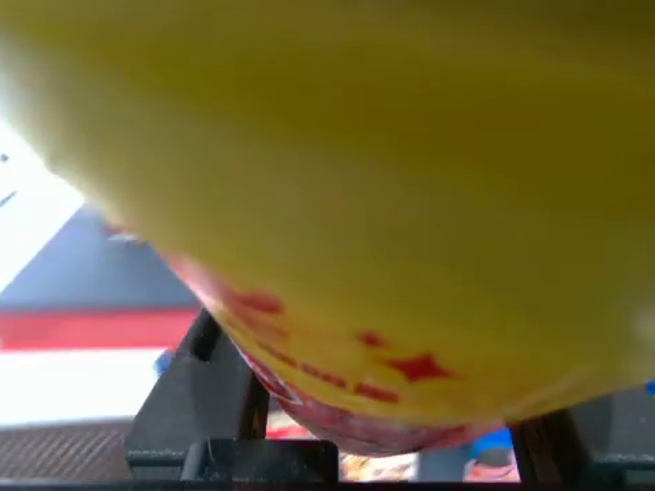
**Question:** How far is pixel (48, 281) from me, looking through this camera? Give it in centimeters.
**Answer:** 45.9 centimeters

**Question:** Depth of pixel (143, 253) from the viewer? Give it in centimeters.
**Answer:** 50.2 centimeters

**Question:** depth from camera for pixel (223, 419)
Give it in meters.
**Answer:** 0.071 meters

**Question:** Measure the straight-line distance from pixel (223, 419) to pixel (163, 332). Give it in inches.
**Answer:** 15.8 inches

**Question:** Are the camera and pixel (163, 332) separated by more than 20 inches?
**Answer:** no

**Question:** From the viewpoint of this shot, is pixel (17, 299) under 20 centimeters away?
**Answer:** no

